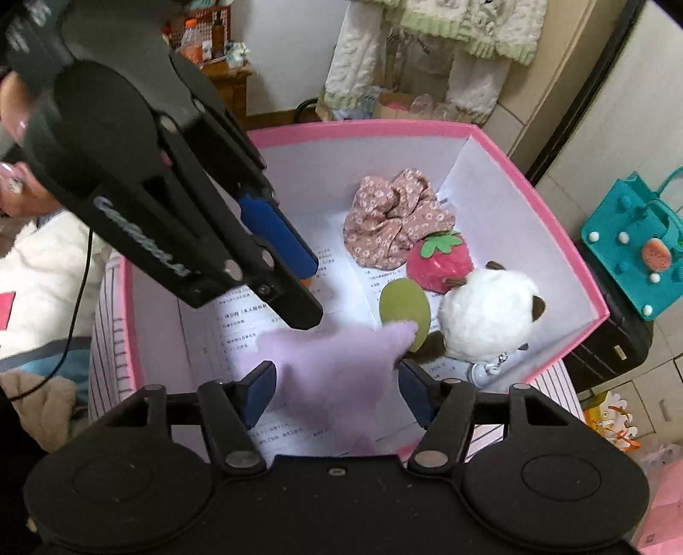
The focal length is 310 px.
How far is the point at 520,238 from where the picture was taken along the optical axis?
0.774ft

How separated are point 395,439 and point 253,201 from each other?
0.619 ft

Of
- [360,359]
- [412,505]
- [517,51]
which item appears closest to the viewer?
[412,505]

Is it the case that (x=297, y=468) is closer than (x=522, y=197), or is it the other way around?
(x=297, y=468)

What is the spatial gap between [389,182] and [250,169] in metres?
0.162

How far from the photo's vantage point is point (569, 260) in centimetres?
19.5

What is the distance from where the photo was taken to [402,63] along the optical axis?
41.03 inches

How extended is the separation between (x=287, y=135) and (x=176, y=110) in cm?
11.0

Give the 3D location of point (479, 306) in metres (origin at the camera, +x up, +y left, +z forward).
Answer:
(-0.007, -0.104, 0.215)

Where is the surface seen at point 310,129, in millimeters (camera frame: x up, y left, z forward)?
(117, 18, 200)

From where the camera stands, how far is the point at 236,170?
147 mm

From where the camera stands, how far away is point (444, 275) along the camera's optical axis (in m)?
0.254

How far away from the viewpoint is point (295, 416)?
0.699 feet

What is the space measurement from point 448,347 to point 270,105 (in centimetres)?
142.3

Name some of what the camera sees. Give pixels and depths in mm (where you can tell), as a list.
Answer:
- teal felt bag [631,252]
- white panda plush [487,316]: 210 mm
- floral pink cloth [393,217]: 278 mm
- green plush [406,311]: 236 mm
- lilac plush [337,376]: 189 mm
- strawberry plush [439,260]: 256 mm

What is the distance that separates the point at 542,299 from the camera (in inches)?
7.98

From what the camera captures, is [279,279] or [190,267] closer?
[190,267]

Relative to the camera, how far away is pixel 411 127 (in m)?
0.229
